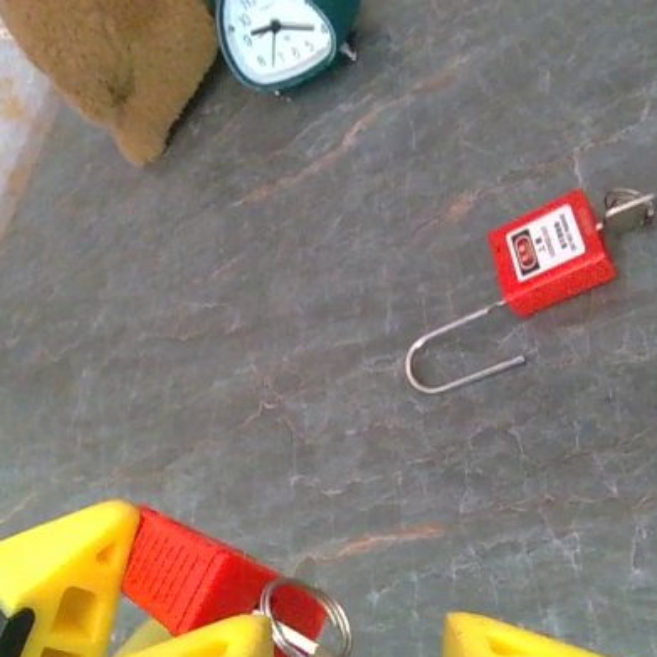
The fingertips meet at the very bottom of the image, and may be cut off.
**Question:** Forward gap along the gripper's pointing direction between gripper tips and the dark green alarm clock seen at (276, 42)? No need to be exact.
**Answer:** 42 cm.

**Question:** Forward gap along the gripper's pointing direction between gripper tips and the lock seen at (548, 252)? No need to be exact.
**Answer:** 21 cm.

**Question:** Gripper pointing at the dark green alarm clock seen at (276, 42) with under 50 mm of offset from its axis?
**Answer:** No.

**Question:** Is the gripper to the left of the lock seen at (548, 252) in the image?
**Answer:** Yes.

